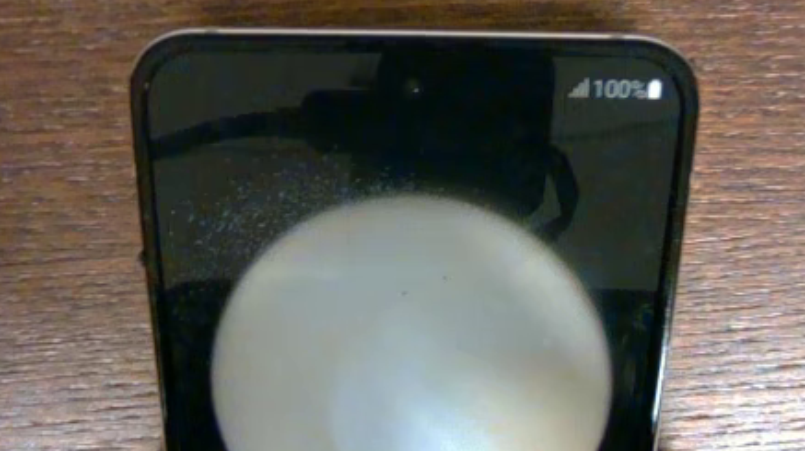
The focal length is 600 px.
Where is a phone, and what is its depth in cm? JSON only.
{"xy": [297, 122], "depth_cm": 7.6}
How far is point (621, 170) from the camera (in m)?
0.078
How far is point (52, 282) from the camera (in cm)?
8.9
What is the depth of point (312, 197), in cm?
7.9
